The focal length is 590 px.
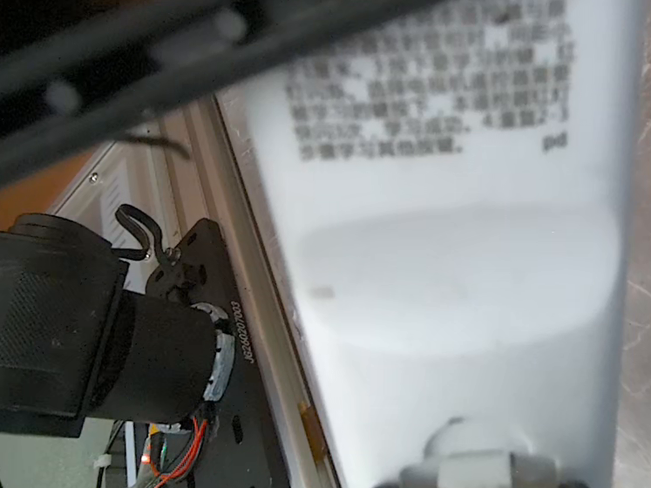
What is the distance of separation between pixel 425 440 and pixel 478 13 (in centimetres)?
6.1

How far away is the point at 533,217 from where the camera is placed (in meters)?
0.069

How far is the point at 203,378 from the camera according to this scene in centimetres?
36.9

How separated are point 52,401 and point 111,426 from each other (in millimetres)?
173

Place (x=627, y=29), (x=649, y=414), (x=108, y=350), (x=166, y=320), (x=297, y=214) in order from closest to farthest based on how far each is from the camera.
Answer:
1. (x=627, y=29)
2. (x=297, y=214)
3. (x=649, y=414)
4. (x=108, y=350)
5. (x=166, y=320)

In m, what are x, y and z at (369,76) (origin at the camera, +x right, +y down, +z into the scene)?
(0.005, -0.017, 0.064)

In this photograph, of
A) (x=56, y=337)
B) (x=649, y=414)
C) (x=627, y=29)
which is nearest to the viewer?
(x=627, y=29)

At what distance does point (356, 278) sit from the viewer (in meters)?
0.080

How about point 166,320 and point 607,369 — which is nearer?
point 607,369

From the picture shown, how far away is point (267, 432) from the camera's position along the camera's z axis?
0.344m

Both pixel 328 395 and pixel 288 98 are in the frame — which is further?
pixel 328 395

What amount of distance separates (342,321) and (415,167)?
25mm

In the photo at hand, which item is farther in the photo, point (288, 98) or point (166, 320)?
point (166, 320)

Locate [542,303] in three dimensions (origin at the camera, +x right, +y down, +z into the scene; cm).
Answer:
(2.9, 0.8, 7.5)

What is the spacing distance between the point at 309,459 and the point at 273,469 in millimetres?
19

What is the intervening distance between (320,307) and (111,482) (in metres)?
0.397

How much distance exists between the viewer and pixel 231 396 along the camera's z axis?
369mm

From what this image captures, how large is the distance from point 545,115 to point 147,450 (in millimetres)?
393

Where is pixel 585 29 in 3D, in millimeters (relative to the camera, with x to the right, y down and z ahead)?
(27, -21, 56)

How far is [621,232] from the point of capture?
6.9 centimetres

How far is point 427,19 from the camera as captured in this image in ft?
0.193

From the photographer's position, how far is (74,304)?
0.306 m

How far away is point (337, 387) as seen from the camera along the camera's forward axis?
0.296 feet
